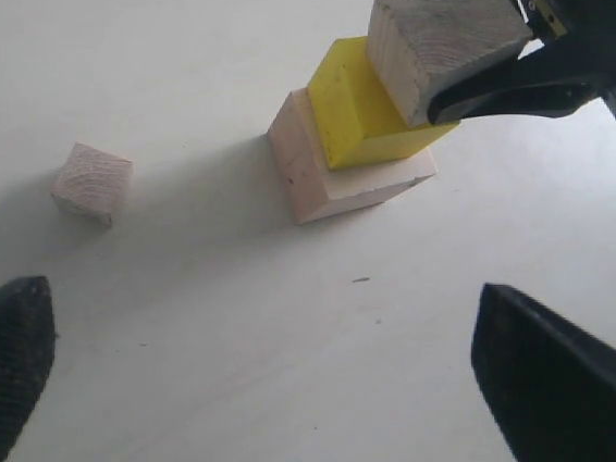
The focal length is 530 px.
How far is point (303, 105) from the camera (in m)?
0.345
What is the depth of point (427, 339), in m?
0.403
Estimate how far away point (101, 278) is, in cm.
36.6
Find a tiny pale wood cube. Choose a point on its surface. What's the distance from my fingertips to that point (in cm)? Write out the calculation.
Where the fingertips would meet: pixel (273, 319), depth ≈ 12.0 cm
Tiny pale wood cube: pixel (89, 187), depth ≈ 34.4 cm
Forward = object depth - fingertip depth = 34.4 - 12.0 = 22.4 cm
Right of the fingertips ≈ -11.4 cm
Down from the fingertips ≈ -2.5 cm
Total distance = √(forward² + right² + down²) = √(22.4² + (-11.4)² + (-2.5)²) = 25.3 cm
